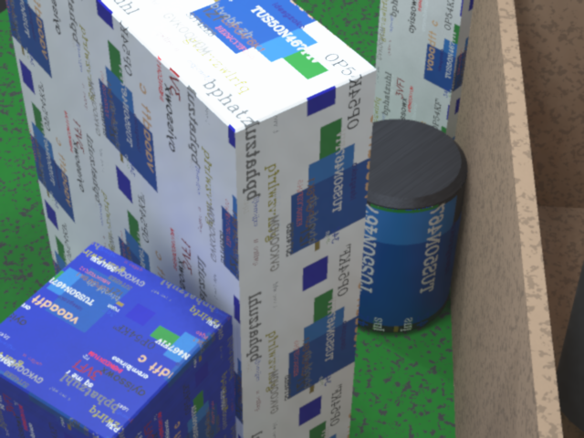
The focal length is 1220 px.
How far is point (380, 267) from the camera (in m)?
0.685
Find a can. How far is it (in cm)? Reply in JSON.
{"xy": [410, 224], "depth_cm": 65.9}
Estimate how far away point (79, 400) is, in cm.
45.3
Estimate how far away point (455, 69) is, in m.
0.773
